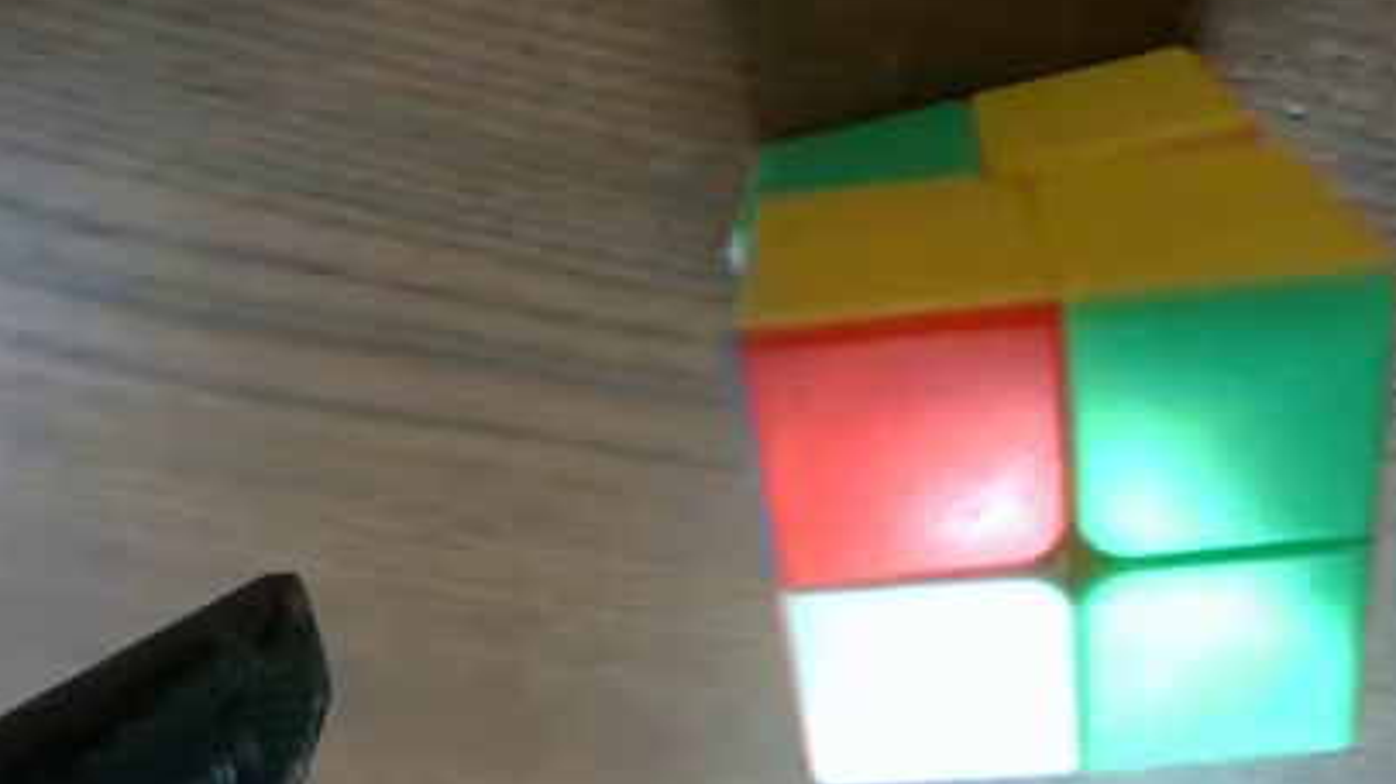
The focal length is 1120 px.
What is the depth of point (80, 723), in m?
0.072
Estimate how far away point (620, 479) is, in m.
0.152
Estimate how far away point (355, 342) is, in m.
0.144
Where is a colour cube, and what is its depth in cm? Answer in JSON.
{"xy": [1071, 287], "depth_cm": 8.4}
